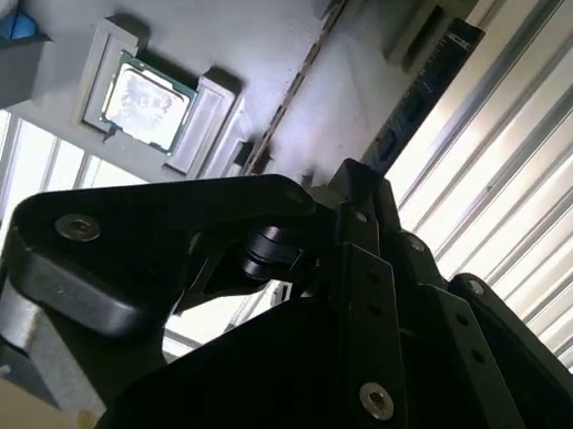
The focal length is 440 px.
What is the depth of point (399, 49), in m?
0.191
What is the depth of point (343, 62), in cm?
20.2
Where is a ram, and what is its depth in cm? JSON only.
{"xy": [429, 83], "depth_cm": 14.0}
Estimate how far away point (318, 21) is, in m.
0.194
